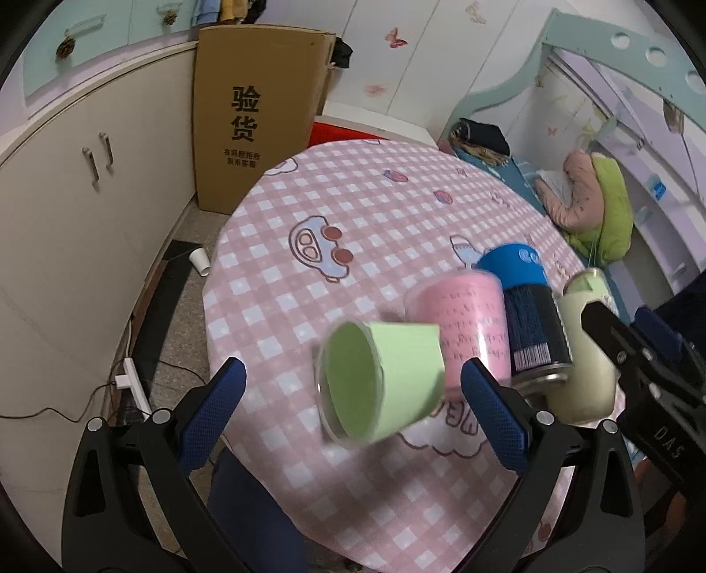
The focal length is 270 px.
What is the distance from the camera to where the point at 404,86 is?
1.229 metres

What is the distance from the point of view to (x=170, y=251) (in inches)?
36.38

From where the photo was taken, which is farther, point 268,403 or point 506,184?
point 506,184

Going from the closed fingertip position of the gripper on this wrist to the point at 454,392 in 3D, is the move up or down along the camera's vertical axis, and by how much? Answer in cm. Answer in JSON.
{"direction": "down", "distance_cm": 2.4}

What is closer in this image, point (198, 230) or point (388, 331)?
point (388, 331)

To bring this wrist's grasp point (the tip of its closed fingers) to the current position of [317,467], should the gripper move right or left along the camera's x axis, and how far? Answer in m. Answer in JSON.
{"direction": "left", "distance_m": 0.019}

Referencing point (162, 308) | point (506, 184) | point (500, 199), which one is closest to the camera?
point (500, 199)

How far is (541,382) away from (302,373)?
15.0 centimetres

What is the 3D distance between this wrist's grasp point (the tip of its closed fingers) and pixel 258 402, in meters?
0.060

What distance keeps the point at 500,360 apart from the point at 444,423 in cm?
5.7

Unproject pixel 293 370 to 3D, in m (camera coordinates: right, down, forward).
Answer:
(-0.035, 0.051, 0.148)

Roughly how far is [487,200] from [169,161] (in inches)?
38.05

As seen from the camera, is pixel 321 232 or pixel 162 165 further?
pixel 162 165

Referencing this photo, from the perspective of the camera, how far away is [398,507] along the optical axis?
0.112 meters

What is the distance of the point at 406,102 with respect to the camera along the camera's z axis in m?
1.314

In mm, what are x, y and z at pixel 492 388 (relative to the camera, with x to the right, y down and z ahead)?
(50, 38, 83)

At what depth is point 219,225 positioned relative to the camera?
1.074 metres

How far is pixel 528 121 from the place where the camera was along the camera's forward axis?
127.3 centimetres

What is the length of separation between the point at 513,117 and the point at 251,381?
76.26 inches

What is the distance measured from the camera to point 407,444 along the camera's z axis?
0.139m

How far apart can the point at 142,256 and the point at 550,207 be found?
1.937 metres

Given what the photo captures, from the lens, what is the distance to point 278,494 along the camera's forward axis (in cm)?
10.3

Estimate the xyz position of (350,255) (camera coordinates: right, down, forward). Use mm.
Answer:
(-3, -22, 213)

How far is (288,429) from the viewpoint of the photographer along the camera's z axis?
127 millimetres

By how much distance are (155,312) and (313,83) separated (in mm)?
944

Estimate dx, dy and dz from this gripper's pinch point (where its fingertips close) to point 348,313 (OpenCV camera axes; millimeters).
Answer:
(-3, -15, 52)

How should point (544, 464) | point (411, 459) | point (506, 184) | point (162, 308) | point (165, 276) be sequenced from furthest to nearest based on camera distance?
1. point (506, 184)
2. point (165, 276)
3. point (162, 308)
4. point (411, 459)
5. point (544, 464)
